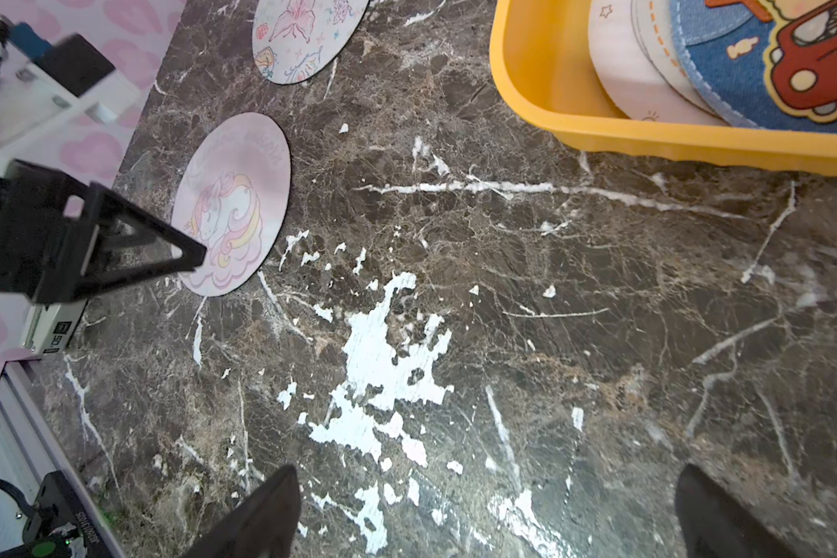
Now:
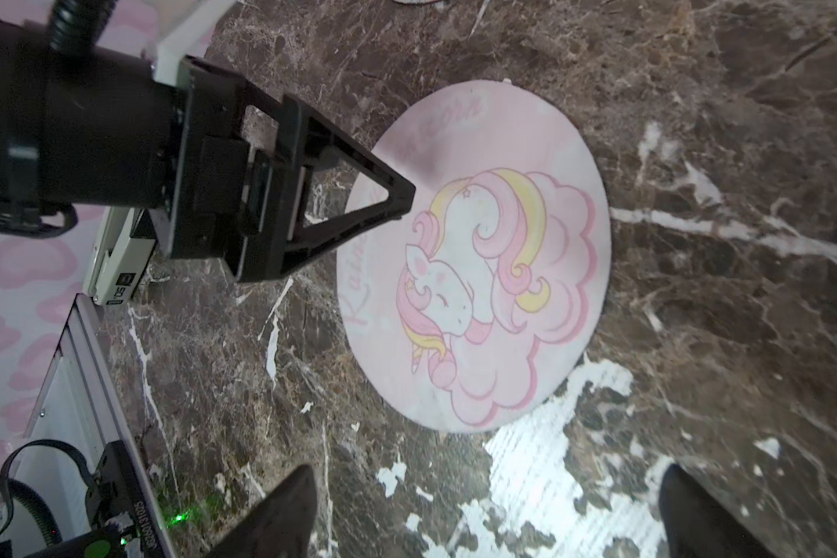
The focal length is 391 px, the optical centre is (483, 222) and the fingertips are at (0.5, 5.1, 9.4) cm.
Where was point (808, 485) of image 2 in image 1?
[490, 303]
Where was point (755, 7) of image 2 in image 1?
[457, 71]
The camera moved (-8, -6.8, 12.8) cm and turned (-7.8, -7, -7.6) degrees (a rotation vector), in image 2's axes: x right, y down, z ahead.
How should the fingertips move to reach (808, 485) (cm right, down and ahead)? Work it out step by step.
Match in image 1: (490, 303)
Lens distortion: small
With the camera's turn undone = (490, 303) rotated by (7.8, 7, 7.6) degrees = (530, 253)
Disparity in x = 530 - 808 = -278 px
Pixels from centre = 530 - 483 = 47 px
Depth = (focal length * move right - pixels from centre * move ahead) / disparity = (391 * (-8) - 47 * 12.8) / (-278) = (-3128 - 601.6) / (-278) = -3729.6 / (-278) = 13.4 cm
Right of the camera ≈ 11.2 cm
Down from the camera ≈ 8.4 cm
Offset = (right, down, depth) - fingertips = (11.2, 8.4, 13.4) - (0.5, 5.1, 9.4) = (10.7, 3.3, 4.0) cm
Between the fingers? no
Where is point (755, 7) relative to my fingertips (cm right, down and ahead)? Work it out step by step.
Match in image 1: (457, 71)
Lens distortion: small
With the camera's turn undone = (457, 71) rotated by (7.8, 7, 7.6) degrees = (530, 7)
Disparity in x = 530 - 755 = -225 px
Pixels from centre = 530 - 483 = 47 px
Depth = (focal length * move right - pixels from centre * move ahead) / disparity = (391 * (-8) - 47 * 12.8) / (-225) = (-3128 - 601.6) / (-225) = -3729.6 / (-225) = 16.6 cm
Right of the camera ≈ 11.6 cm
Down from the camera ≈ -8.6 cm
Offset = (right, down, depth) - fingertips = (11.6, -8.6, 16.6) - (0.5, 5.1, 9.4) = (11.1, -13.7, 7.2) cm
Between the fingers? no
